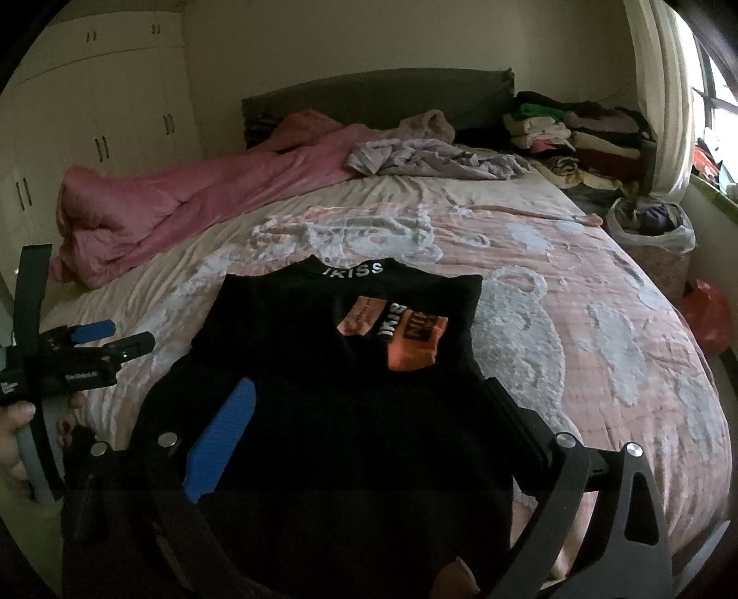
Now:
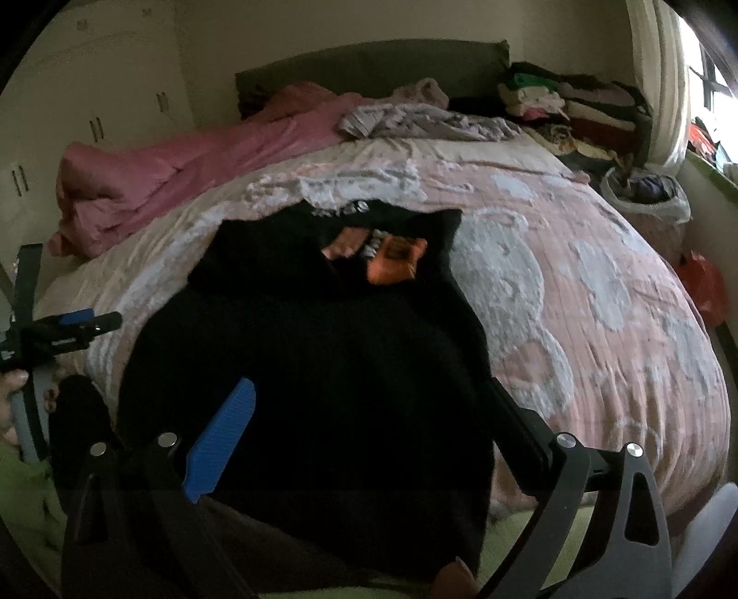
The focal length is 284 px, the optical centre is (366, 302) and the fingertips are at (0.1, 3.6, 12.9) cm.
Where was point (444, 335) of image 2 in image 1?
[468, 434]
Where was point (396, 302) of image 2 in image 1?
[419, 396]
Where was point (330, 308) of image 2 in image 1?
[348, 398]
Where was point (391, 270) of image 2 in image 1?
[412, 355]
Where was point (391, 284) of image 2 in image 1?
[412, 372]
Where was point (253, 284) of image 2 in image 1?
[263, 362]
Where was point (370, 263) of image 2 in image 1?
[389, 346]
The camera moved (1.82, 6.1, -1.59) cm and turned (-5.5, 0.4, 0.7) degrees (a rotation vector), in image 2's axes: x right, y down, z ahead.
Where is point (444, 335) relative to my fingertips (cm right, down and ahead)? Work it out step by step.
Match in image 1: (468, 434)
Lens distortion: too large to triangulate
Depth ≈ 24.4 cm
Right of the camera ≈ 6.9 cm
Down from the camera ≈ 2.9 cm
Offset = (right, down, depth) - fingertips = (6.9, 2.9, 24.4) - (0.1, 3.6, 12.9) = (6.8, -0.7, 11.5) cm
If I closed now, would that point be between the fingertips? no
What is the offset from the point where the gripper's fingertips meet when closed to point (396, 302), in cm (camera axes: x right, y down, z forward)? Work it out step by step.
Match in image 1: (419, 396)
Lens distortion: too large to triangulate
Depth ≈ 28.1 cm
Right of the camera = (x - centre x) · depth / focal length = (396 - 366) · 28.1 / 284 = 3.0 cm
Down from the camera = (y - centre y) · depth / focal length = (302 - 302) · 28.1 / 284 = 0.0 cm
Offset = (right, down, depth) - fingertips = (3.0, 0.0, 28.1) - (0.1, 3.6, 12.9) = (2.9, -3.6, 15.2) cm
If I closed now, would that point be between the fingertips? no
